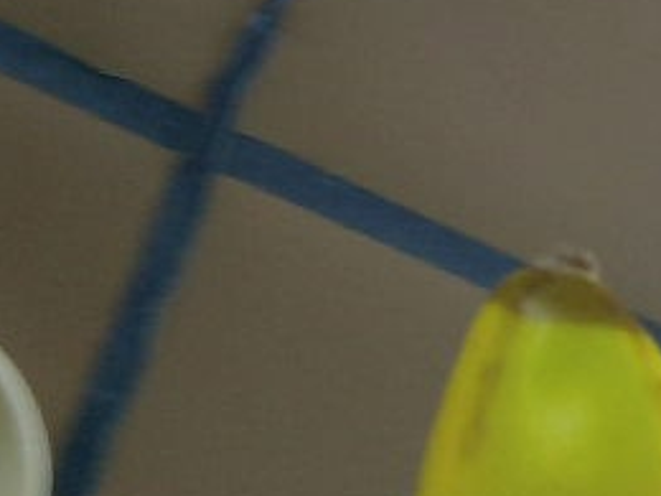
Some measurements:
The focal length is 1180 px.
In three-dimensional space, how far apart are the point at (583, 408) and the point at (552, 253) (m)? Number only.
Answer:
0.138
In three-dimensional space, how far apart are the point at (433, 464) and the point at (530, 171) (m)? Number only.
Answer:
0.132
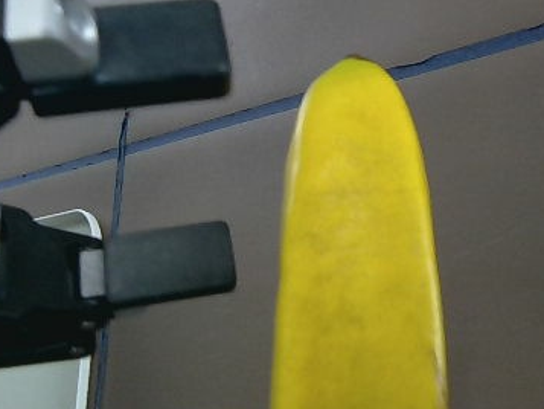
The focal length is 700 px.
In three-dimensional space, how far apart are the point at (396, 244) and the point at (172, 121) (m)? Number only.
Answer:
0.485
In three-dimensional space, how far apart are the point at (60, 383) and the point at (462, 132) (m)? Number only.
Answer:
0.415
